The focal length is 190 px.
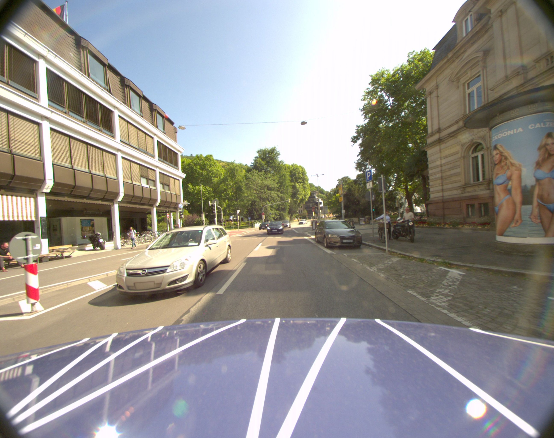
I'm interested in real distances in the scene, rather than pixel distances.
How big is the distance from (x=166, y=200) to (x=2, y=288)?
15.7 meters

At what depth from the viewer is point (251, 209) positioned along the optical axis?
50.6 metres

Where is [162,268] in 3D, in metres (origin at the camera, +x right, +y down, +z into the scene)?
(-2.45, 0.99, 4.13)

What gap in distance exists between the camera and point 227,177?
7425cm

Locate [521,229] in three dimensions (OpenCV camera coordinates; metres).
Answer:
(6.86, 0.23, 5.48)

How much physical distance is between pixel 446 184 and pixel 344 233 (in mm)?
11445

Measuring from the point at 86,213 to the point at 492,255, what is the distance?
24039 millimetres

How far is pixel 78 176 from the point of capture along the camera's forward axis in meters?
11.8

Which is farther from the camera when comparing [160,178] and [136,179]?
[160,178]

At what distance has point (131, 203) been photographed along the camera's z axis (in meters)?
16.7

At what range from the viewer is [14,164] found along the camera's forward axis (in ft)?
29.6

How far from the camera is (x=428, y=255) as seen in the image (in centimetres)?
704

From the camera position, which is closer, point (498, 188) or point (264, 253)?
point (498, 188)

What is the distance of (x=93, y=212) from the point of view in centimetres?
1613

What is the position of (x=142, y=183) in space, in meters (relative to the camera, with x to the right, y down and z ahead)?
(-12.43, -3.46, 17.89)

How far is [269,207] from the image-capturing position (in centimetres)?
5565

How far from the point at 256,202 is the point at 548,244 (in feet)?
159

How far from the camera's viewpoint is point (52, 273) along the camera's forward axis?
8132mm

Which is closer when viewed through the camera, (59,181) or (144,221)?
(59,181)

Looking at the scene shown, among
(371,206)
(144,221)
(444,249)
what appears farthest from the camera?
(371,206)

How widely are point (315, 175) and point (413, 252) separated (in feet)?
142

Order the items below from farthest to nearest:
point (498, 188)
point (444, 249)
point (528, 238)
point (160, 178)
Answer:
point (160, 178) → point (444, 249) → point (498, 188) → point (528, 238)

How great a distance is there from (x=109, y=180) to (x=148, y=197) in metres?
4.14
